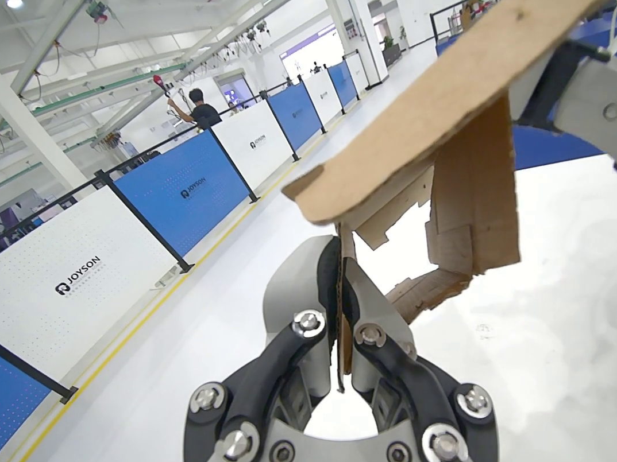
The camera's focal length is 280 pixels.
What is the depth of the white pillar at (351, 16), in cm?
555.5
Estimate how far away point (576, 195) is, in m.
0.44
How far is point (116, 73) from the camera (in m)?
4.72
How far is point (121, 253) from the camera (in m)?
2.24
